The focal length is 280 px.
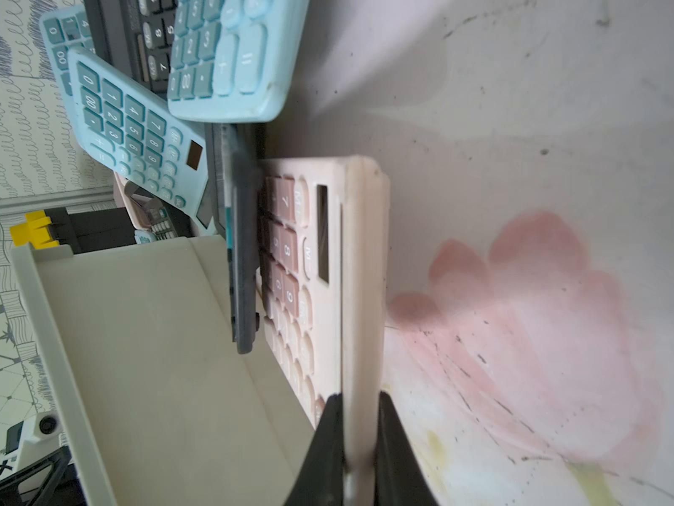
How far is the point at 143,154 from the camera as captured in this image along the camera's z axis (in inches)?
11.01

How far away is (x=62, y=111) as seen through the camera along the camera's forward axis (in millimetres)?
562

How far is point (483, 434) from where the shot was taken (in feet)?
0.46

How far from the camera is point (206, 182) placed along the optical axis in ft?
0.93

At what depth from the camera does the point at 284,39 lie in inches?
4.12

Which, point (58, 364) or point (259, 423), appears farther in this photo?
point (259, 423)

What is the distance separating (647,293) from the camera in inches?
3.26

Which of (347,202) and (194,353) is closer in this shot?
(347,202)

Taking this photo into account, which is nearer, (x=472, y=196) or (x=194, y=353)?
(x=472, y=196)

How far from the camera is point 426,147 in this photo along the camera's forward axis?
123 millimetres

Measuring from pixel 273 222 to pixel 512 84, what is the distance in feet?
0.37

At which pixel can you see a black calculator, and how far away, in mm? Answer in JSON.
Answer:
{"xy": [242, 262], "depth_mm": 156}

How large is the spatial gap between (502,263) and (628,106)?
0.06m

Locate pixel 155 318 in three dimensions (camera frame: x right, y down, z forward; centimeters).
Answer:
(-13.5, 4.6, 22.2)

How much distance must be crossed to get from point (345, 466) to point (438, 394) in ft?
0.33

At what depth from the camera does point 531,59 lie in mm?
89

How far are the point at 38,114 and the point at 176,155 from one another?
20.09 inches

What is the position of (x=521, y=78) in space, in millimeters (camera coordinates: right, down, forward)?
(63, -56, 92)
